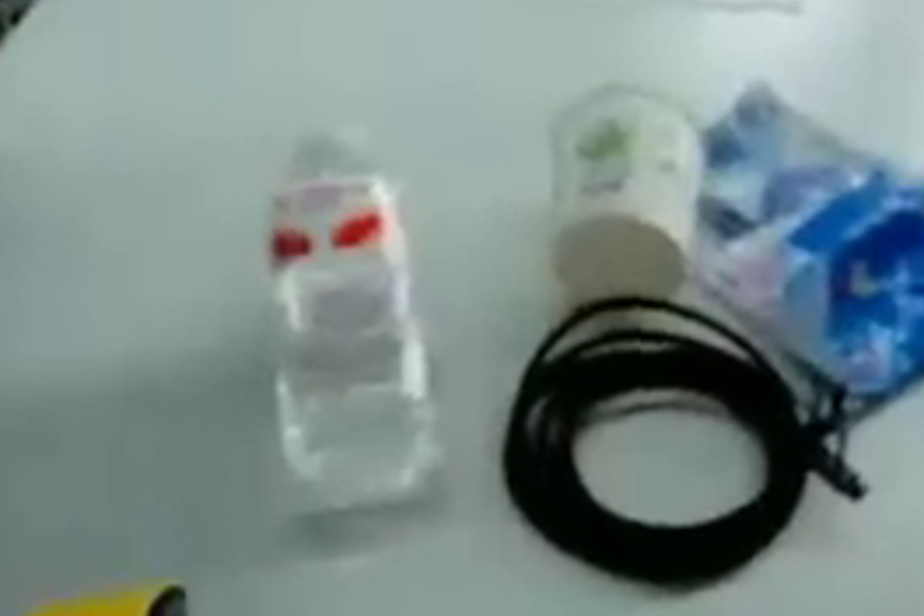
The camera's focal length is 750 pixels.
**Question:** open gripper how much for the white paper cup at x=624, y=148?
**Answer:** Around 0.056 m across.

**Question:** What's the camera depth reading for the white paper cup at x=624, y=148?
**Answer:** Roughly 0.301 m from the viewpoint.

